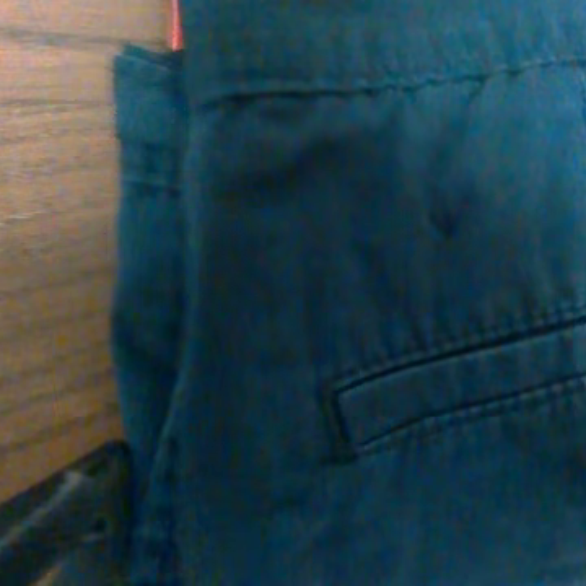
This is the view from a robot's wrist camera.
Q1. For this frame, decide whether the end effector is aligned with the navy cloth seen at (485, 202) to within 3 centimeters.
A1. No

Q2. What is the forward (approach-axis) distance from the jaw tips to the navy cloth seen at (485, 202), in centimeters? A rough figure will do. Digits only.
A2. 6

